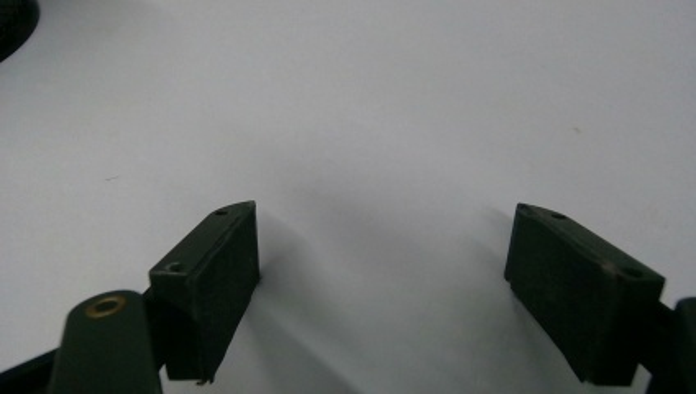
### Pixel (278, 56) is how far from the camera, in mm?
150 millimeters

### Pixel (38, 219) is how far from the camera, in mm?
113 millimeters

### Pixel (555, 322) is how far from the camera, in mm?
70 millimeters

### Pixel (540, 181) is how far from the camera, in mm?
119 millimeters

### Pixel (550, 156) is how far from the camera, in mm?
124 millimeters

